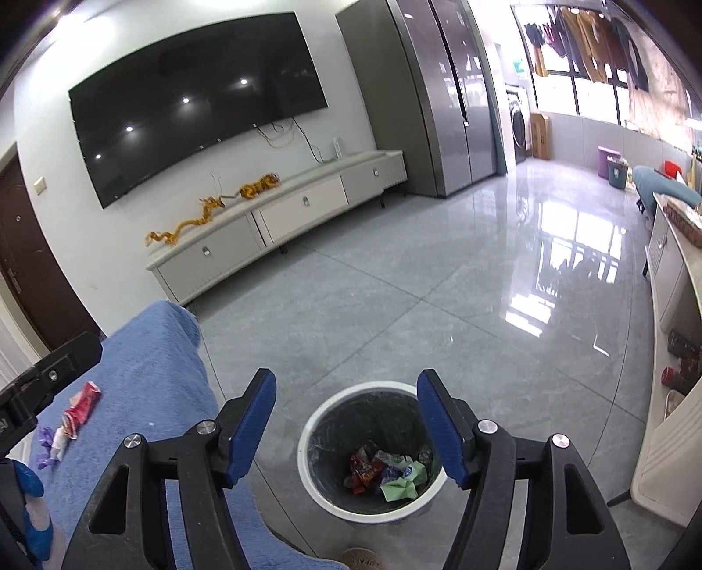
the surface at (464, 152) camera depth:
164.6 cm.
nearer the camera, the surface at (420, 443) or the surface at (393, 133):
The surface at (420, 443).
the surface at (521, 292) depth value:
88.0 cm.
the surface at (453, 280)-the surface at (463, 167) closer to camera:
The surface at (453, 280).
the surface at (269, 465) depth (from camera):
62.5 cm.
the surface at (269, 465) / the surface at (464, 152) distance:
217.9 cm.
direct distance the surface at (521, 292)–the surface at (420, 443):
73.5 cm.
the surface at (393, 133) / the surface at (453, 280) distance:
134.6 cm.
